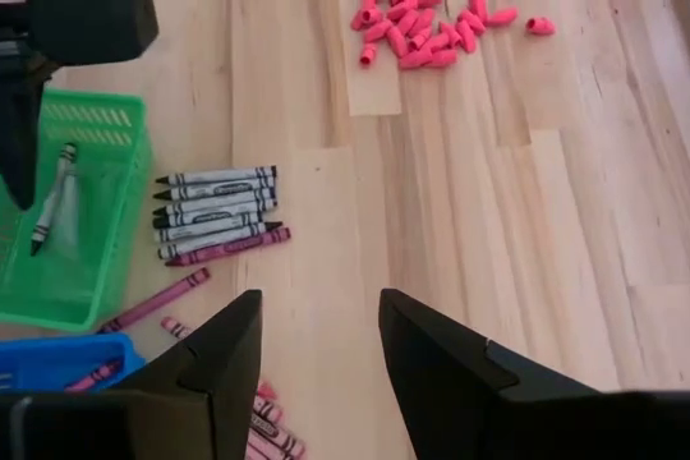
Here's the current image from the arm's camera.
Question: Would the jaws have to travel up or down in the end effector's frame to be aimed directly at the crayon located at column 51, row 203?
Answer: down

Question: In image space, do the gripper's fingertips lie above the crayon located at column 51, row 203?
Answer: no

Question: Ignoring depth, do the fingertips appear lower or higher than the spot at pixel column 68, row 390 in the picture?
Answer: higher

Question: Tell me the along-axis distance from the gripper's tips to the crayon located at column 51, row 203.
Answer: 19.8 centimeters

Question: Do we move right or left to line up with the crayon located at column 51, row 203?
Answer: left

